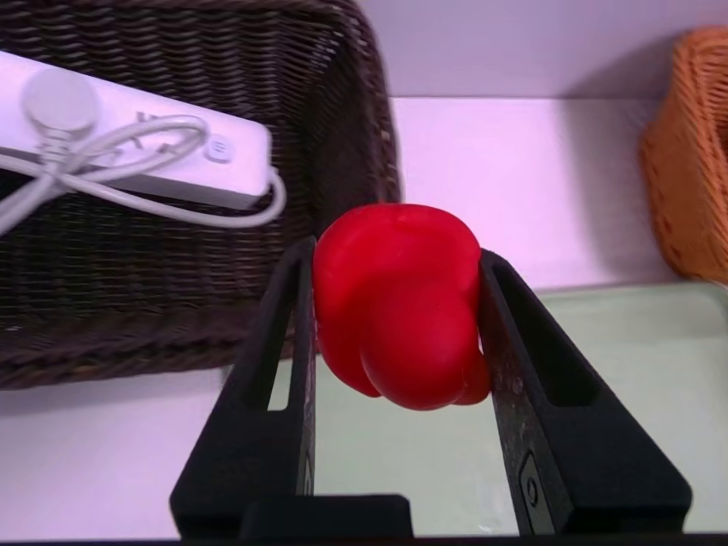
<question>What's the range from the camera to the spot at pixel (68,371)?</question>
<answer>8.0 inches.</answer>
<question>What's the distance to the spot at pixel (208,180) from the camera position?</question>
<answer>11.0 inches.</answer>
<question>i need the depth for the spot at pixel (131,163)</question>
<answer>10.0 inches.</answer>
<question>The spot at pixel (117,29) or the spot at pixel (620,84): which one is nearer the camera?</question>
<answer>The spot at pixel (117,29).</answer>
<question>depth from camera for the spot at pixel (391,487)</question>
<answer>12.0 inches.</answer>
<question>distance from camera to the spot at pixel (432,131)?</question>
<answer>14.9 inches.</answer>
<question>distance from the spot at pixel (432,131) to the spot at pixel (208,180)?</question>
<answer>7.2 inches.</answer>
<question>Between the spot at pixel (68,371) and the spot at pixel (620,84), how far is it?</question>
<answer>17.2 inches.</answer>
